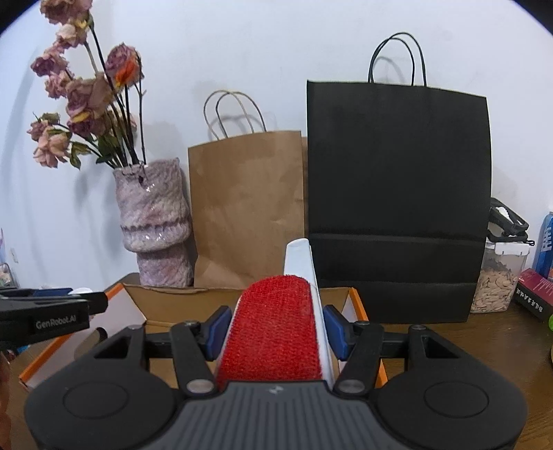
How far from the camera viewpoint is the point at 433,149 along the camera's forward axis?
0.839 ft

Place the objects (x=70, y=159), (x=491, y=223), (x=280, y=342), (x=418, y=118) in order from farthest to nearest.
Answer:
(x=70, y=159)
(x=491, y=223)
(x=418, y=118)
(x=280, y=342)

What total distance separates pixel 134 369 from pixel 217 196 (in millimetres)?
369

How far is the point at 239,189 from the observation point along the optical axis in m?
0.381

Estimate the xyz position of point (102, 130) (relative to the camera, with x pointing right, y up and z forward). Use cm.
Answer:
(-26.2, 17.8, 28.7)

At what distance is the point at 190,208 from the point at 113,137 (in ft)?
0.652

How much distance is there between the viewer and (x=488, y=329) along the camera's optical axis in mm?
275

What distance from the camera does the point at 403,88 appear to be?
0.244 metres

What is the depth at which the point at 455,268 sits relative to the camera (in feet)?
0.950

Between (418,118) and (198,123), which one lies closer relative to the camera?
(418,118)

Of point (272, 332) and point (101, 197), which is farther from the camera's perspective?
point (101, 197)

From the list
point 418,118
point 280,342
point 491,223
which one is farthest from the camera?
point 491,223

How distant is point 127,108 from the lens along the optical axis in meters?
0.284

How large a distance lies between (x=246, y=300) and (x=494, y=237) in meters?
0.348

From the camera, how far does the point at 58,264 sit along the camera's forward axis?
27.40 inches

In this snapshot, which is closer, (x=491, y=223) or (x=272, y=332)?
(x=272, y=332)

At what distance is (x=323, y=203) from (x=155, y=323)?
0.299 m

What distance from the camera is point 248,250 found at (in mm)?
395

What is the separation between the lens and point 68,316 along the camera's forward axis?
0.364 feet

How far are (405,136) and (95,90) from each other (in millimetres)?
417

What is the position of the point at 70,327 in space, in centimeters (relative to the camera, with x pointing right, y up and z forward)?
(-12.4, -4.6, 11.1)

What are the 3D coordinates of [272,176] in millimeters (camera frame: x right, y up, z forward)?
(-8, 107, 362)

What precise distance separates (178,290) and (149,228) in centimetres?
12.9
